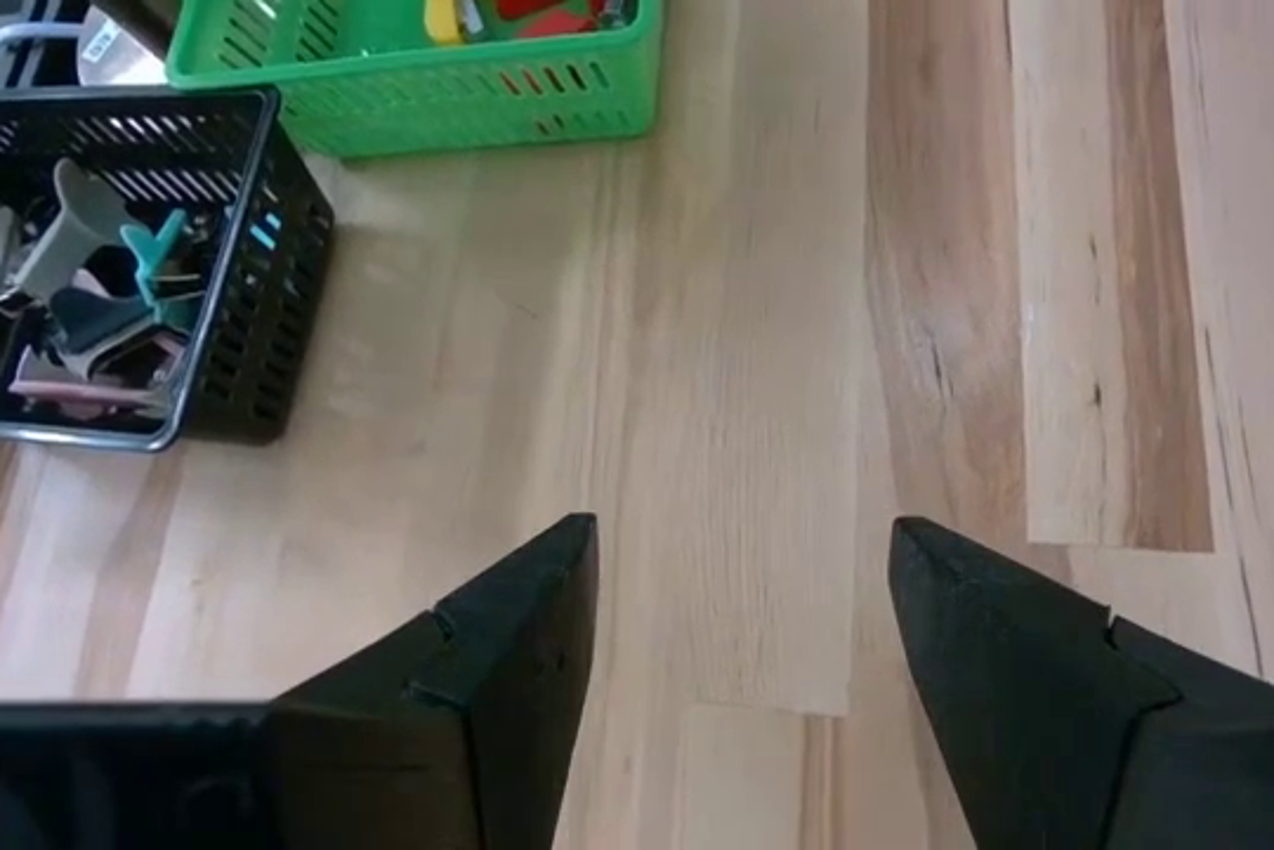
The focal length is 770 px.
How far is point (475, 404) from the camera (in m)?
0.250
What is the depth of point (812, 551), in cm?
21.6
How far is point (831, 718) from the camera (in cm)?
20.3
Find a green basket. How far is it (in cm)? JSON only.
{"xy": [385, 93], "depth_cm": 23.4}
